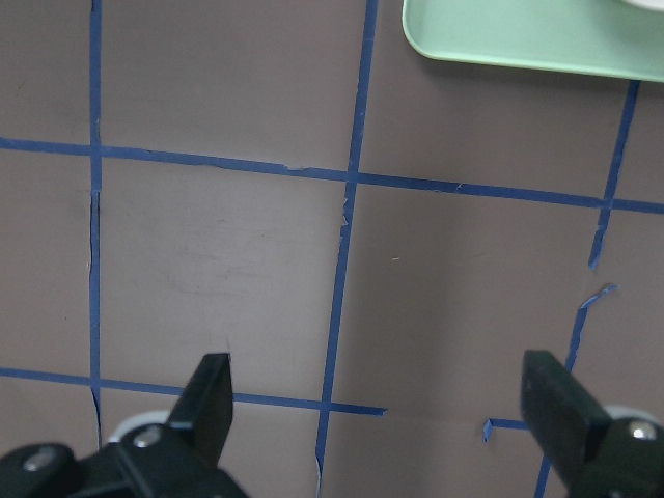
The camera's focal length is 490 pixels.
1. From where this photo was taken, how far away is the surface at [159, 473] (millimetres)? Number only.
86
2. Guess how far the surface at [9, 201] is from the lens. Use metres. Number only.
0.457
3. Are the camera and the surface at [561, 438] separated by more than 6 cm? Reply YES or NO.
YES
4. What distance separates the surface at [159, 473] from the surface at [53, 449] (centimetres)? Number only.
2.6
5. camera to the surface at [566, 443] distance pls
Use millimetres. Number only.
115
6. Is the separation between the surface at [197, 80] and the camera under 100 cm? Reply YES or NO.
YES
